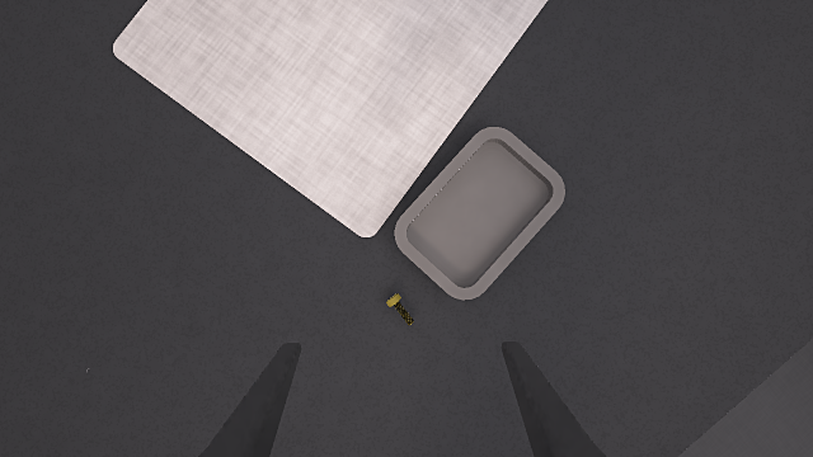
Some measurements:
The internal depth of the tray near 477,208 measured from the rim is 0.8 centimetres.
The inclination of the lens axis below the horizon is 86°.
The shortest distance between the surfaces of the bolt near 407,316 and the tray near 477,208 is 2.1 centimetres.
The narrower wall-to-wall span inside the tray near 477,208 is 5.3 centimetres.
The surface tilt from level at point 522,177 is 0°.
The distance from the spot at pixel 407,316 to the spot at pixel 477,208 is 8.0 centimetres.
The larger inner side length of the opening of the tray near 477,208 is 8.4 centimetres.
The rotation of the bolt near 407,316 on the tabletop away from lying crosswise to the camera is 52°.
